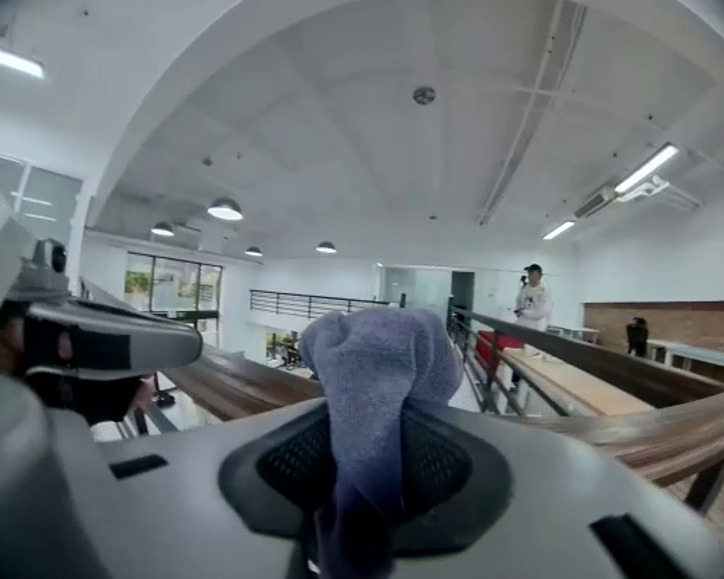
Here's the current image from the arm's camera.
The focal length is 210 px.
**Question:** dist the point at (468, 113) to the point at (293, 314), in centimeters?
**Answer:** 761.1 cm.

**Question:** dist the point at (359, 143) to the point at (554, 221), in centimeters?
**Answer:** 508.2 cm.

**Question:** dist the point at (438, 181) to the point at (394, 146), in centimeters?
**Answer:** 137.4 cm.

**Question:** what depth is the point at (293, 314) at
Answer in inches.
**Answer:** 303.1 in.

